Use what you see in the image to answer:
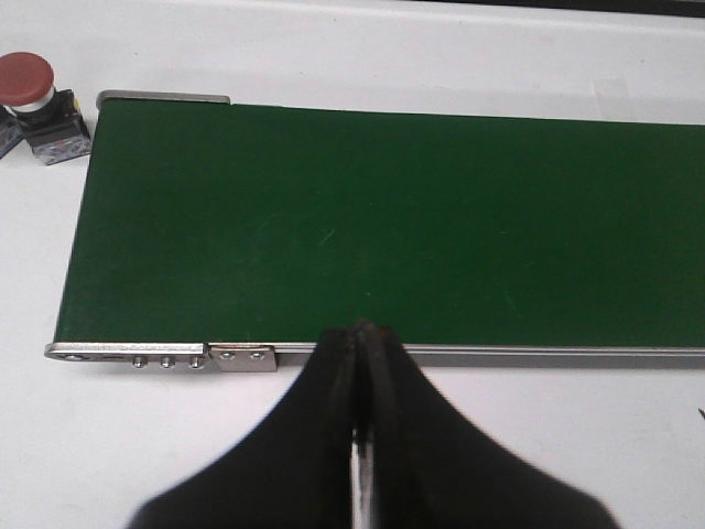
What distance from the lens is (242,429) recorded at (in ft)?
1.08

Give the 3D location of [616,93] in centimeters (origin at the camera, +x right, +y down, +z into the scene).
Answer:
(22.0, -12.3, 45.5)

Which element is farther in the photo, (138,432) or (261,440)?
(138,432)

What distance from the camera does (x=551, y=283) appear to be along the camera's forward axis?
310 mm

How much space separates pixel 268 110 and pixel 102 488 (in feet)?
0.79

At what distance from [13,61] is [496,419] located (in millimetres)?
372

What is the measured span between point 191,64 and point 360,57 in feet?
0.44

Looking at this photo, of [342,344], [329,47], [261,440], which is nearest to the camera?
[261,440]

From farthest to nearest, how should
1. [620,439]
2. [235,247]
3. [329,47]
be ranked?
[329,47], [620,439], [235,247]

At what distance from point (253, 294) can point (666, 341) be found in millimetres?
230

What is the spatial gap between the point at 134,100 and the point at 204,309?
0.462 ft

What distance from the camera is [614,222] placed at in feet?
1.08

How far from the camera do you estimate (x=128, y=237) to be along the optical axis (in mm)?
299

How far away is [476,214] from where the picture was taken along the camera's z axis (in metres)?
0.32

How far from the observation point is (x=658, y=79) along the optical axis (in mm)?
466

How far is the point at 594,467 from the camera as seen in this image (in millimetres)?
340

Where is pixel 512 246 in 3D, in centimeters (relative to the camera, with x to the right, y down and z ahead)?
(9.3, 0.4, 31.7)

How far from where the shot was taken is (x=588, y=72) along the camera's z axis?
462 millimetres

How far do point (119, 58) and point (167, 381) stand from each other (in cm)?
25.3

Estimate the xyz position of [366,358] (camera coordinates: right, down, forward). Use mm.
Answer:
(3, 23, 107)

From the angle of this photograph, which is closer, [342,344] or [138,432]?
[342,344]

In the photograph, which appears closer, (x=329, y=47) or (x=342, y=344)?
(x=342, y=344)

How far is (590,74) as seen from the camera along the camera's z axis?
46.1 centimetres
